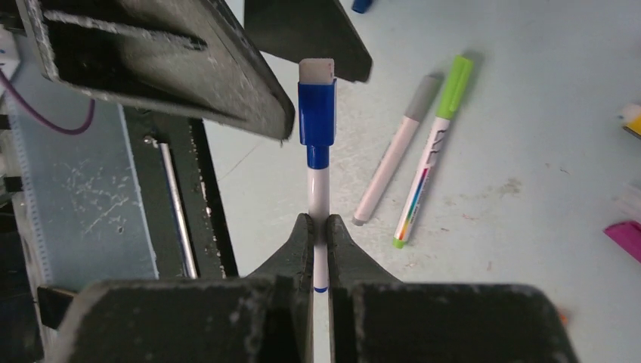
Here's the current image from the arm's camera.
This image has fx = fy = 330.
Need the blue cap @ (317, 94)'s length. [cm] Round it. Leave out the unit.
Answer: 3
Give me the range from the camera to the blue cap @ (317, 94). [cm] Round it. Leave out the unit.
Answer: 11
Estimate how far the green-capped pen @ (461, 67) lies from the blue cap @ (317, 94) in the physical scene. [cm] Round it. Leave out the unit.
Answer: 14
From where this photo was taken, how far away is the green-capped pen @ (461, 67), in cm? Round it. Leave out the unit.
Answer: 21
